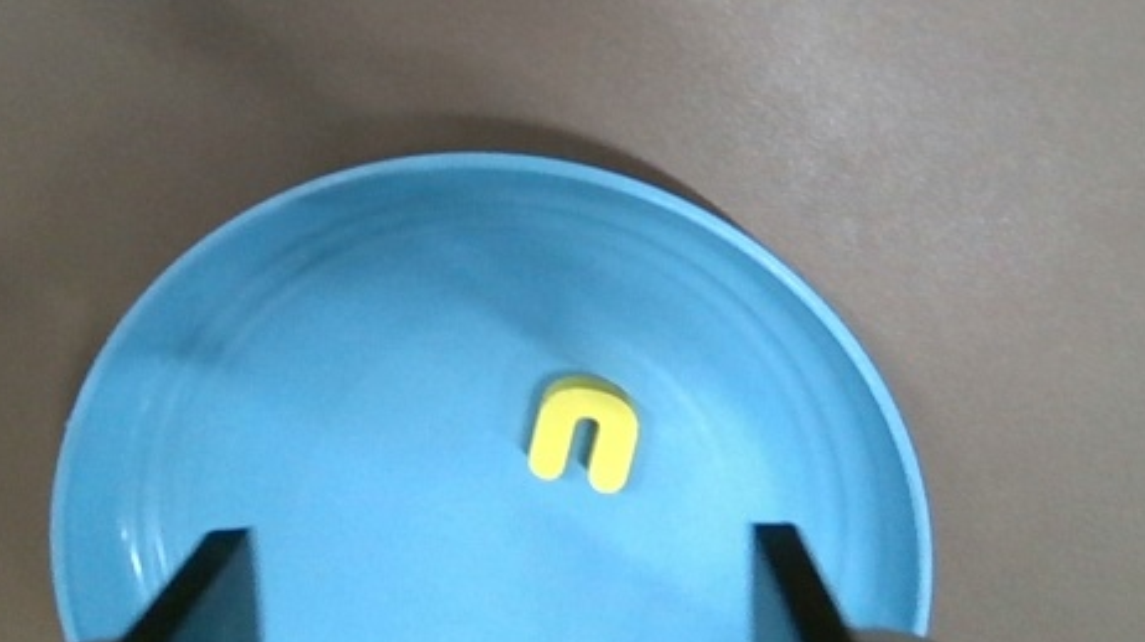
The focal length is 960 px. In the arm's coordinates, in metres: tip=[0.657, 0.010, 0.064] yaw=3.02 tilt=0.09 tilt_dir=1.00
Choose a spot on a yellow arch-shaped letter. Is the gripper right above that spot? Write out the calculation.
Yellow arch-shaped letter: pixel (576, 400)
Spot straight below the gripper: (529, 406)
Error right in the picture: about 0.012 m
Error up in the picture: about 0.002 m
Picture right, in the arm's axes = (cos(yaw), sin(yaw)) = (cos(3.02), sin(3.02)) = (-0.993, 0.121)
Picture up, in the arm's axes = (-sin(yaw), cos(yaw)) = (-0.121, -0.993)
Move = error right * picture right + error up * picture up = 0.012 * (-0.993, 0.121) + 0.002 * (-0.121, -0.993) = (-0.012, -0.001) m
Goal = tip + move = (0.657, 0.010) + (-0.012, -0.001) = (0.645, 0.009) m
Length of the move = sqrt((-0.012)^2 + (-0.001)^2) = 0.012 m
Lined up (within 0.02 m)? 0.012 < 0.02, so yes
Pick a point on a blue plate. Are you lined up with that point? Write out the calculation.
Blue plate: pixel (328, 382)
Spot straight below the gripper: (529, 406)
Error right in the picture: about -0.047 m
Error up in the picture: about 0.005 m
Picture right, in the arm's axes = (cos(yaw), sin(yaw)) = (cos(3.02), sin(3.02)) = (-0.993, 0.121)
Picture up, in the arm's axes = (-sin(yaw), cos(yaw)) = (-0.121, -0.993)
Move = error right * picture right + error up * picture up = -0.047 * (-0.993, 0.121) + 0.005 * (-0.121, -0.993) = (0.046, -0.011) m
Goal = tip + move = (0.657, 0.010) + (0.046, -0.011) = (0.703, -0.001) m
Length of the move = sqrt(0.046^2 + (-0.011)^2) = 0.047 m
Lined up (within 0.02 m)? 0.047 >= 0.02, so no
